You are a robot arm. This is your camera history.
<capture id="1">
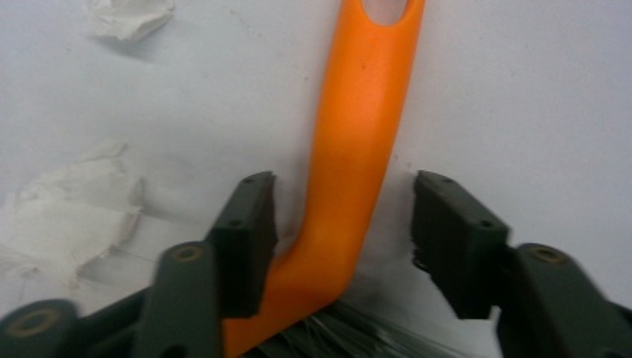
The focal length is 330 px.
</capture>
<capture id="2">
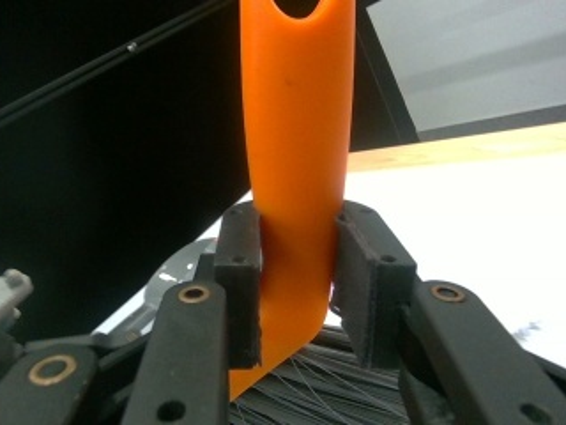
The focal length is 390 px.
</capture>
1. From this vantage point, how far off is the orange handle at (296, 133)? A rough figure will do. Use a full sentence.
From where the picture was taken, the orange handle at (296, 133) is about 84 millimetres away.
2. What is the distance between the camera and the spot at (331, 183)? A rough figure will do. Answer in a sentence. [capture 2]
The distance between the camera and the spot at (331, 183) comes out to 91 millimetres.
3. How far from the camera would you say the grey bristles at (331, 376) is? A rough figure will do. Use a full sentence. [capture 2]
The distance from the camera to the grey bristles at (331, 376) is 274 millimetres.
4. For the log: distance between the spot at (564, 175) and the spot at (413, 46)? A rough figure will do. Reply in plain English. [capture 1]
Straight-line distance, the spot at (564, 175) to the spot at (413, 46): 66 millimetres.
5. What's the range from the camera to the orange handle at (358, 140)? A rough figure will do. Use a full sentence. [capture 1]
From the lens, the orange handle at (358, 140) is about 90 millimetres away.
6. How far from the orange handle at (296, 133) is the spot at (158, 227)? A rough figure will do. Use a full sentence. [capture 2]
The actual distance between the spot at (158, 227) and the orange handle at (296, 133) is close to 1048 millimetres.
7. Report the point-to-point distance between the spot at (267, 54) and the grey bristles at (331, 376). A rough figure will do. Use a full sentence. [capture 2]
The direct distance between the spot at (267, 54) and the grey bristles at (331, 376) works out to 249 millimetres.
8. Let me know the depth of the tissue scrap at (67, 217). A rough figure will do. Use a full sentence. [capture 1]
The camera sees the tissue scrap at (67, 217) at a depth of 99 millimetres.
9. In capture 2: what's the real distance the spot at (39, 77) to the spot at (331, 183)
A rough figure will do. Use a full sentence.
The real-world distance between the spot at (39, 77) and the spot at (331, 183) is approximately 1012 millimetres.
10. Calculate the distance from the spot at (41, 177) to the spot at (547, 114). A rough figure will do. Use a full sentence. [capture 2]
The spot at (547, 114) lies at a distance from the spot at (41, 177) of about 1489 millimetres.
